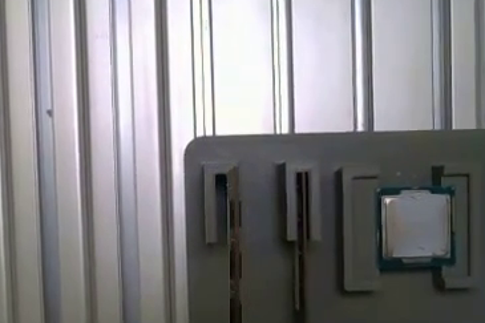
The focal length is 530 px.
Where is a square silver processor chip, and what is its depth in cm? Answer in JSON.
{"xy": [416, 214], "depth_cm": 24.0}
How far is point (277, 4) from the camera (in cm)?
25.5
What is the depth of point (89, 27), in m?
0.26
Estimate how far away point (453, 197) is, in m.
0.24
